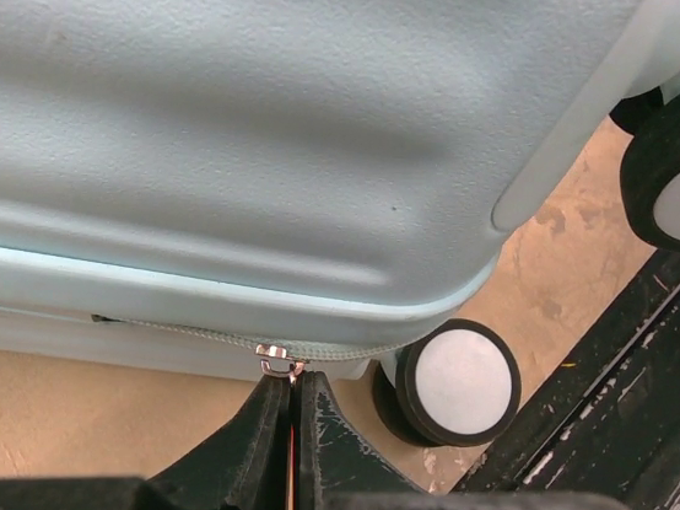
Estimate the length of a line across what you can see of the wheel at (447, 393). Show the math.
True span ≈ 6.8 cm
Edges: (390, 430), (511, 354)
Apparent span = √((511 − 390)² + (430 − 354)²) = 143 px
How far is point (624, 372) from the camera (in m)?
0.30
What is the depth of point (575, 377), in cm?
29.3
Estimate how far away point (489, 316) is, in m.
0.30
